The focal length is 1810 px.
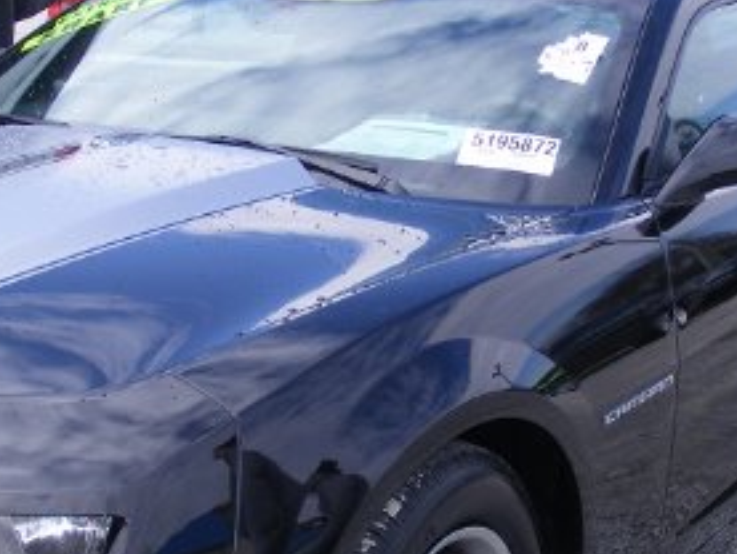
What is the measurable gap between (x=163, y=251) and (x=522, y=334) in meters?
0.59

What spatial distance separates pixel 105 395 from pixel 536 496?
3.10ft

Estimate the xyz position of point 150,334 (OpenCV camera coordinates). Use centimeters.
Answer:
(-31, 8, 258)

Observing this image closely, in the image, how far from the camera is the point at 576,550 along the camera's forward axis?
10.2 ft

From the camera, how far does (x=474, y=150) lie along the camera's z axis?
11.4 ft

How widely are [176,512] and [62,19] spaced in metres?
2.30

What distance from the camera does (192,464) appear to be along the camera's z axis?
2.31 meters

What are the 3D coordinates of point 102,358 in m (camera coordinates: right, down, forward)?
(-0.37, 0.11, 2.51)

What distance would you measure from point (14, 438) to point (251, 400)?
32cm

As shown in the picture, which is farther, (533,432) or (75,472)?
(533,432)

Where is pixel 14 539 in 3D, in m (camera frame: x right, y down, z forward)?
(-0.44, 0.33, 2.25)

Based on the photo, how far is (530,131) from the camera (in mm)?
3513

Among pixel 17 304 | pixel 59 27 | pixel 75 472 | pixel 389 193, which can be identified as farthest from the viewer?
pixel 59 27

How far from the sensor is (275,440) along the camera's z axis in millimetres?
2404

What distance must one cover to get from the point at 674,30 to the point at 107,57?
4.07 feet

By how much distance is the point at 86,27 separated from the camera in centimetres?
422

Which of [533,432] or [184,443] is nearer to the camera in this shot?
[184,443]

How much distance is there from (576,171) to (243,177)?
63 centimetres

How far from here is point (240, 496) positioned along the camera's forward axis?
2.34 metres

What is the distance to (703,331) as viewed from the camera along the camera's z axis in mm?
3490

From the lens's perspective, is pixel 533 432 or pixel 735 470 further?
pixel 735 470

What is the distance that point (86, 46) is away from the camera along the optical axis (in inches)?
163

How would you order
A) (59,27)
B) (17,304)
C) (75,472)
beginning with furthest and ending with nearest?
1. (59,27)
2. (17,304)
3. (75,472)
